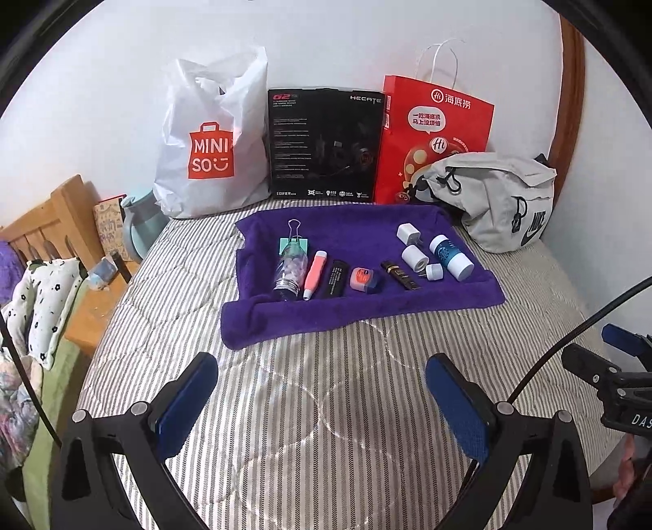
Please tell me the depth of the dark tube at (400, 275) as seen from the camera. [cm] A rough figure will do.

33 cm

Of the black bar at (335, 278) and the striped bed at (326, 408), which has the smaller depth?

The striped bed

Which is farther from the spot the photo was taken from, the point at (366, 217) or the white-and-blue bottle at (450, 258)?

The point at (366, 217)

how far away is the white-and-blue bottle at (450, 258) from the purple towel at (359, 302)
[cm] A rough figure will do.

17 cm

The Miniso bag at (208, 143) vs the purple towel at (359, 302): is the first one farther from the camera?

Yes

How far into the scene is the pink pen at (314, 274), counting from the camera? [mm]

330 mm

